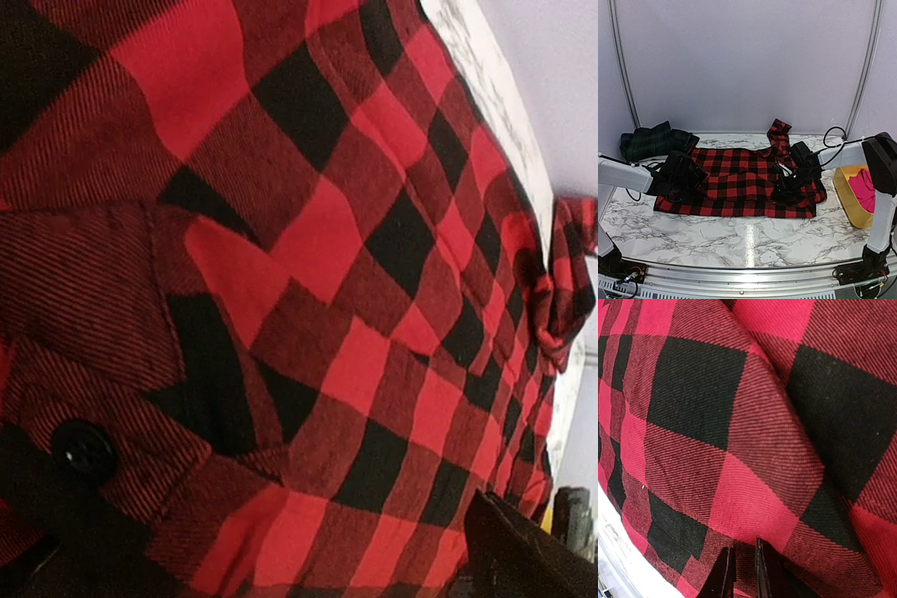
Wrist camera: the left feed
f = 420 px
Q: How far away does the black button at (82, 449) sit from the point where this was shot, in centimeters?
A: 7.0
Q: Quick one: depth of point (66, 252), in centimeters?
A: 7.5
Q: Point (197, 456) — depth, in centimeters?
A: 7.6
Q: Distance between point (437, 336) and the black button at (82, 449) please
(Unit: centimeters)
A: 18.4
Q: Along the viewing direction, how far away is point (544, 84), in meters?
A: 0.345
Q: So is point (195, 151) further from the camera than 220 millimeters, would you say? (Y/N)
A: N.
